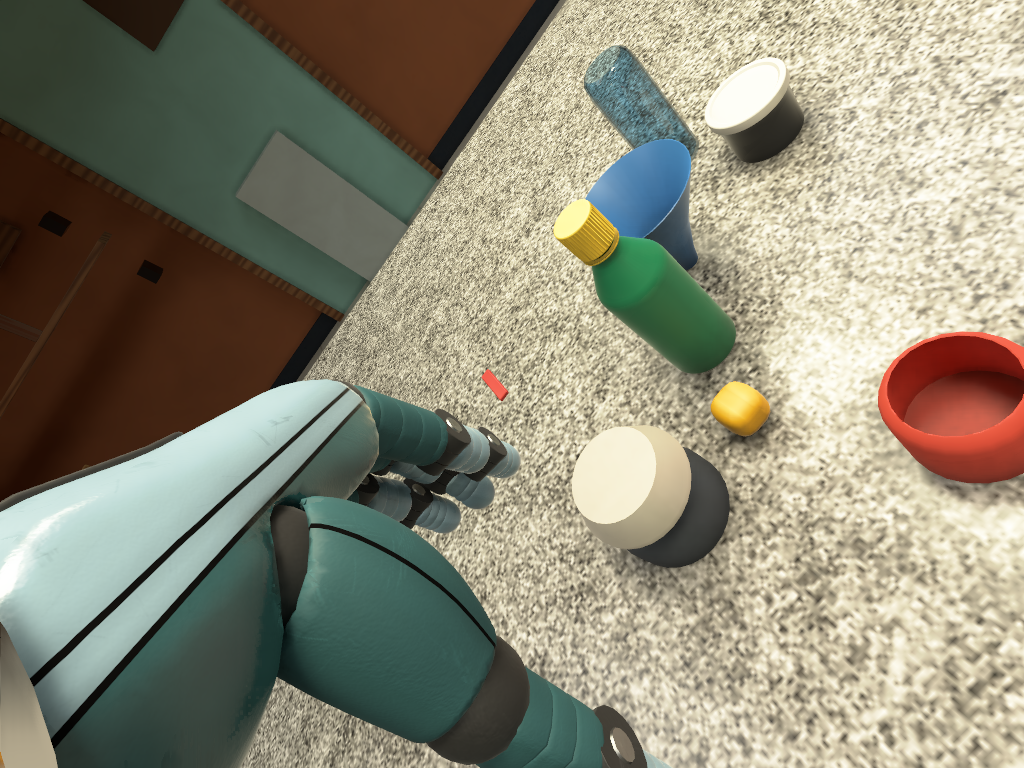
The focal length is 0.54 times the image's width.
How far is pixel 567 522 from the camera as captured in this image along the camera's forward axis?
50.6 centimetres

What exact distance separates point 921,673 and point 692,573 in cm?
13.9

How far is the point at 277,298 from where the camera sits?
3788 mm

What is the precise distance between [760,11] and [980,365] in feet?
1.650

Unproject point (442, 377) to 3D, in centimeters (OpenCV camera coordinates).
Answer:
(-9.5, -0.9, 77.3)

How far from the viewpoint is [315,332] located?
3.976m

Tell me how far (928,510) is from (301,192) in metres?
3.663

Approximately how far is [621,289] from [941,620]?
26.3 centimetres

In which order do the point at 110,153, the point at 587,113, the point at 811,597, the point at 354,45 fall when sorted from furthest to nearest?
the point at 354,45
the point at 110,153
the point at 587,113
the point at 811,597

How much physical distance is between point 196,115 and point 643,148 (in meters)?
3.465

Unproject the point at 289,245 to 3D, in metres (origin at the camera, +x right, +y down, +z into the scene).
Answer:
(-1.428, -0.889, 3.622)

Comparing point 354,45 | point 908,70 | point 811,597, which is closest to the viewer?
point 811,597

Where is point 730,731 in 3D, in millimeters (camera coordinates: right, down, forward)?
(133, 212, 344)

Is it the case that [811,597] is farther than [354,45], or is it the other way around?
[354,45]

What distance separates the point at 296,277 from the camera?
3728 millimetres

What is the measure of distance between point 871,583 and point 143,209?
3847 mm

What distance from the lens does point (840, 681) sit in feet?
1.039

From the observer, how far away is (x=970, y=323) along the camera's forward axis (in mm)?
348

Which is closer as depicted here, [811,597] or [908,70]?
[811,597]

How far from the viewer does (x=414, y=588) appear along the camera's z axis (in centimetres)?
7.8

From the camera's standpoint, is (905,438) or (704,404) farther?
(704,404)

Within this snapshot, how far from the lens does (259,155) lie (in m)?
3.332

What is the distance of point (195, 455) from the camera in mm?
75
